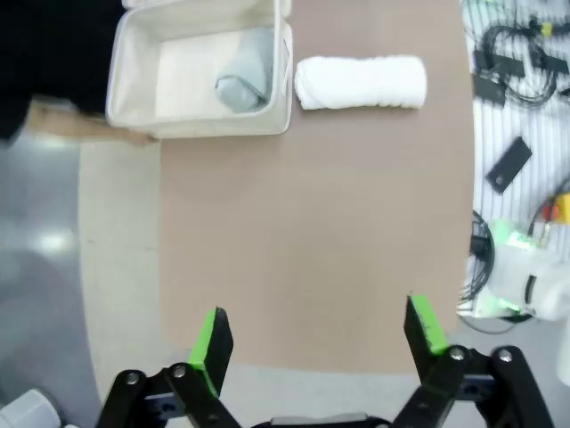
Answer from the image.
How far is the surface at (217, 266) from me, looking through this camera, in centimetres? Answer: 59.7 cm.
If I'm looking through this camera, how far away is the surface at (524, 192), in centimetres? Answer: 63.4 cm.
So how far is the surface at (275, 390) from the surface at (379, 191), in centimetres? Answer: 138.2 cm.
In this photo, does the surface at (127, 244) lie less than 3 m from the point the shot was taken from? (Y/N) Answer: Y.
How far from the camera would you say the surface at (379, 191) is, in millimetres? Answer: 547 mm.
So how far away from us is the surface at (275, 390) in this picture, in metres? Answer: 1.528 m.
